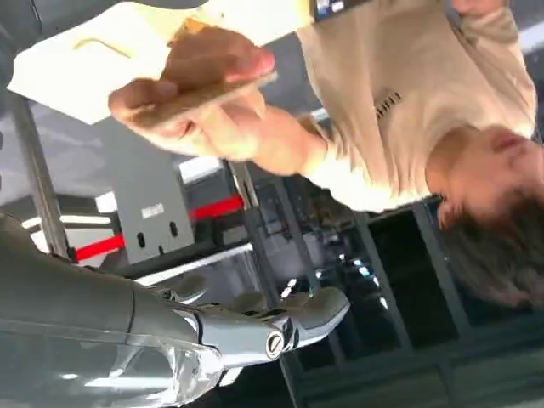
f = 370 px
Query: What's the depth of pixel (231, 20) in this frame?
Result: 0.509 m.
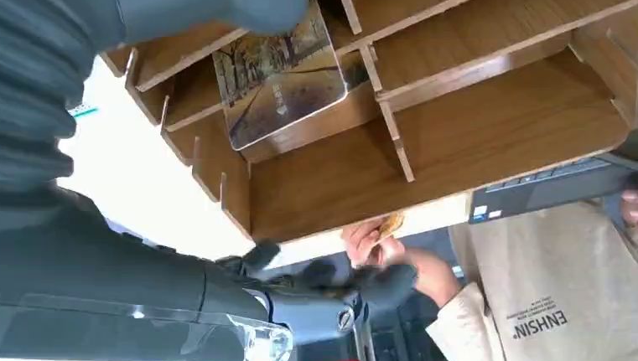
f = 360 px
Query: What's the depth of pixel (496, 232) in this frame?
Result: 0.736 m.
